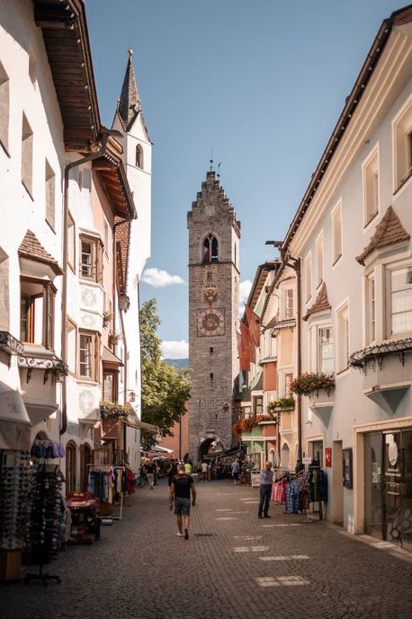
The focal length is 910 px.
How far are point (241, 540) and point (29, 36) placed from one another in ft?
36.4

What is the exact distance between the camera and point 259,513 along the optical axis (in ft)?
85.4

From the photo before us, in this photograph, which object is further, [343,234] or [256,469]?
[256,469]

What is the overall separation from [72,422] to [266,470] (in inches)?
237

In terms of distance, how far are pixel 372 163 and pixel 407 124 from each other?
8.64 ft

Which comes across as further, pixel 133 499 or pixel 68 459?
pixel 133 499

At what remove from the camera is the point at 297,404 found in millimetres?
31957

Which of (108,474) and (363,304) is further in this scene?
(108,474)

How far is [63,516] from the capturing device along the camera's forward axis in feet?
55.5

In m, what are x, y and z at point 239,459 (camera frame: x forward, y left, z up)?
(71.05, -2.62, -11.69)

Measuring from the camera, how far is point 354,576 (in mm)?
13558

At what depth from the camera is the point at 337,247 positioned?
2392 centimetres

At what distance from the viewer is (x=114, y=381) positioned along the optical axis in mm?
32251

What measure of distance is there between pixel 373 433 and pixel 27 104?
387 inches

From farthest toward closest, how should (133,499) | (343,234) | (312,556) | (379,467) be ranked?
(133,499)
(343,234)
(379,467)
(312,556)

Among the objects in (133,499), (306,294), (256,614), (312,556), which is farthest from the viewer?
(133,499)

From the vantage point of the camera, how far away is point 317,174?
2362 cm

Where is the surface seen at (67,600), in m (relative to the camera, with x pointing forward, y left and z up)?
(11.33, 1.71, -3.61)

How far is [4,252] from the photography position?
571 inches

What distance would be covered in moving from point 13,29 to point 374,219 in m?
8.15

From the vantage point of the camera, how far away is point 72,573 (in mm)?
13861

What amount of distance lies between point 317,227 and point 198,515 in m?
9.62

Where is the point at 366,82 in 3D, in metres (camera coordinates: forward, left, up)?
(16.99, -2.99, 4.24)
